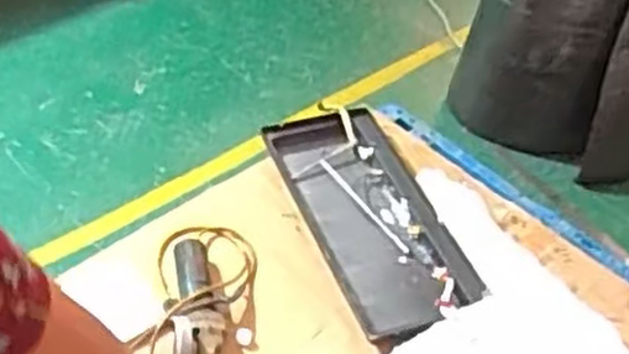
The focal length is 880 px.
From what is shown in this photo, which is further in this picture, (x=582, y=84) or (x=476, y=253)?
(x=582, y=84)

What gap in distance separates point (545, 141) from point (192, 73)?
0.906 metres

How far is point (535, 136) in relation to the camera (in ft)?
7.347

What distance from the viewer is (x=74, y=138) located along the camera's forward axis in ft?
6.752

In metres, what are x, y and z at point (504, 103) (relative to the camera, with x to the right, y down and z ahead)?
(0.453, -0.175, 2.213)

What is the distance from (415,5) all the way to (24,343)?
2.426 metres

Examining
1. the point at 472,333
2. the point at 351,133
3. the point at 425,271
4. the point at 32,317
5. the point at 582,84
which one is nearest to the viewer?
the point at 32,317

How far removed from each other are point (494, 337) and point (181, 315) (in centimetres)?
54.8

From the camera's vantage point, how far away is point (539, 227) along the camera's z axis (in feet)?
6.170

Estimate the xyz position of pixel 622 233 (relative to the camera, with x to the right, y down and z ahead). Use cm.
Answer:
(70.7, 13.3, 215.2)

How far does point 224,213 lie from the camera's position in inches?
70.23

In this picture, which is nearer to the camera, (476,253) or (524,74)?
(476,253)

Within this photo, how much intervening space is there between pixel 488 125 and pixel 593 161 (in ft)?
0.846

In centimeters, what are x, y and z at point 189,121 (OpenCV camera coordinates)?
(-31.1, -13.7, 217.0)

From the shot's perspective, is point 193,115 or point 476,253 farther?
point 193,115

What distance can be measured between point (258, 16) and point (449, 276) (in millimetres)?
1155

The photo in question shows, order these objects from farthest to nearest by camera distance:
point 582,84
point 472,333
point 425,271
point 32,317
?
point 582,84 > point 425,271 > point 472,333 > point 32,317

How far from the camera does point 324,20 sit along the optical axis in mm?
2586

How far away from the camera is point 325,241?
175.7 centimetres

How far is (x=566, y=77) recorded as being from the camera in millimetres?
2138

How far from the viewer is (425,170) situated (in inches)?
73.00

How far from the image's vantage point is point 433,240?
5.771ft

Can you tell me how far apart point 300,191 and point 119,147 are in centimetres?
52.1
